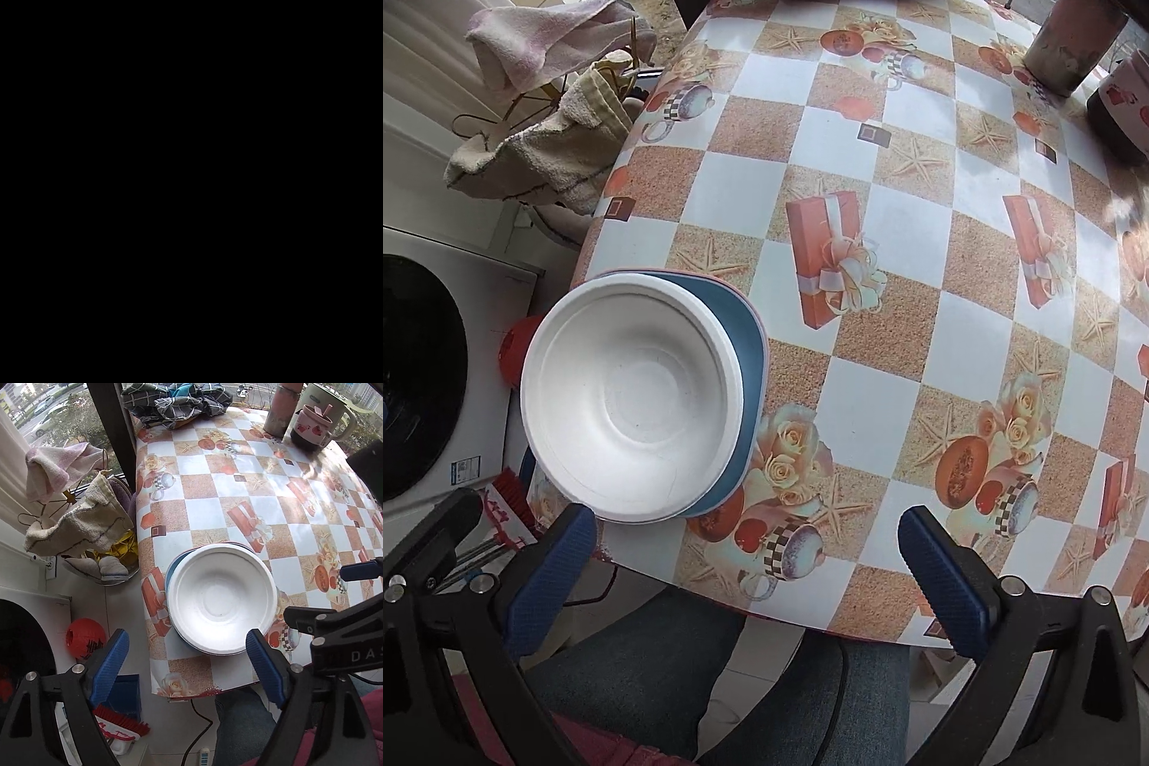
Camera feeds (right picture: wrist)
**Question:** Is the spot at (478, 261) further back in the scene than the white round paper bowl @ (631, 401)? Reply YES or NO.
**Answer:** YES

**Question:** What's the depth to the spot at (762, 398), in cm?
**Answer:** 19.6

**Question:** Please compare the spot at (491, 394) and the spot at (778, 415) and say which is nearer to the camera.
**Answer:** spot at (778, 415)

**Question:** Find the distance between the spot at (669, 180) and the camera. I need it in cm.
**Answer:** 23.7

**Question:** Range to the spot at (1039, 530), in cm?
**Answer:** 21.4

